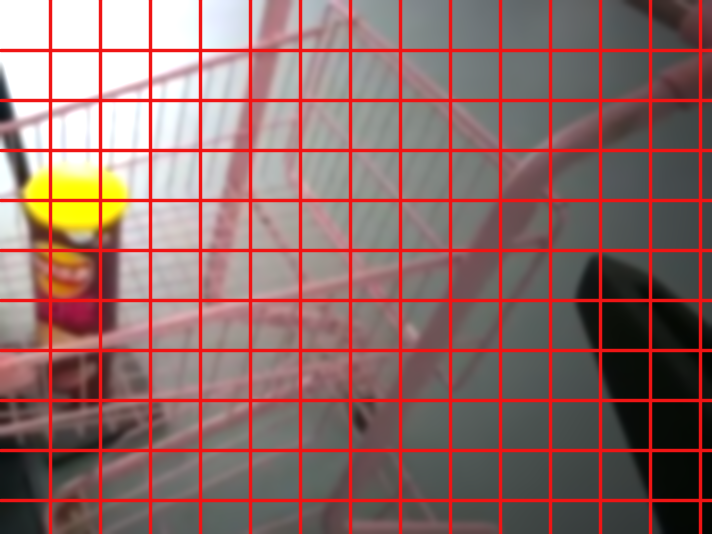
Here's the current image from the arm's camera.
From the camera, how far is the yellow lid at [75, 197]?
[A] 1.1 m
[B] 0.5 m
B
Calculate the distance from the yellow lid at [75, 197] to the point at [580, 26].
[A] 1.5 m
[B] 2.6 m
B
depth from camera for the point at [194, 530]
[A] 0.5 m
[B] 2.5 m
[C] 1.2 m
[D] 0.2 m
C
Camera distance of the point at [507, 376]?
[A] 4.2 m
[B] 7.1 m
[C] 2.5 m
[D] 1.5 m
D
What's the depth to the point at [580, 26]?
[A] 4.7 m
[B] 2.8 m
B
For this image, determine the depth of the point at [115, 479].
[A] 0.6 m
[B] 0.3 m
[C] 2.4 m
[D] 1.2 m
D
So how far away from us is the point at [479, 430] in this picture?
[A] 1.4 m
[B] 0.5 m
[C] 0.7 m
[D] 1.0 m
A
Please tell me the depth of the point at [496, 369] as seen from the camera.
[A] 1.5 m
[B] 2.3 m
A
